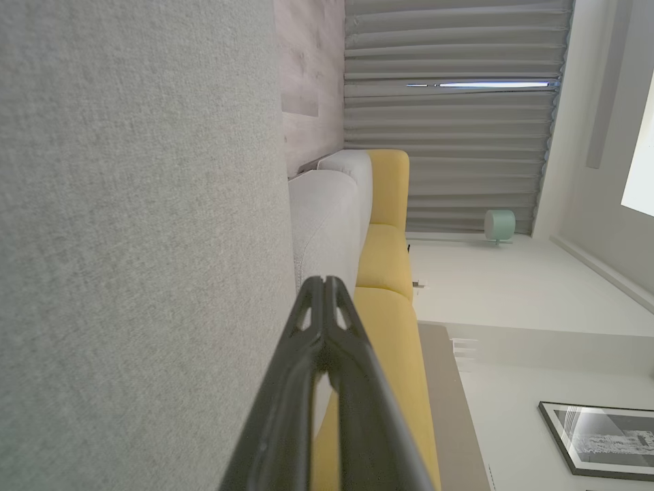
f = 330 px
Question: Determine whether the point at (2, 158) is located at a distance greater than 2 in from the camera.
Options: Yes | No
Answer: Yes

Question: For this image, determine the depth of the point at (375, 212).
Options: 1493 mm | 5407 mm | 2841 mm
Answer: 2841 mm

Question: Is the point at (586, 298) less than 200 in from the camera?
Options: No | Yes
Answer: Yes

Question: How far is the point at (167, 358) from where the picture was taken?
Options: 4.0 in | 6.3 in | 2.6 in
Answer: 6.3 in

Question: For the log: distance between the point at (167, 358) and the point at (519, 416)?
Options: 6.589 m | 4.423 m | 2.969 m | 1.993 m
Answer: 1.993 m

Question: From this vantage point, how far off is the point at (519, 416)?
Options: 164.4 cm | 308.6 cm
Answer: 164.4 cm

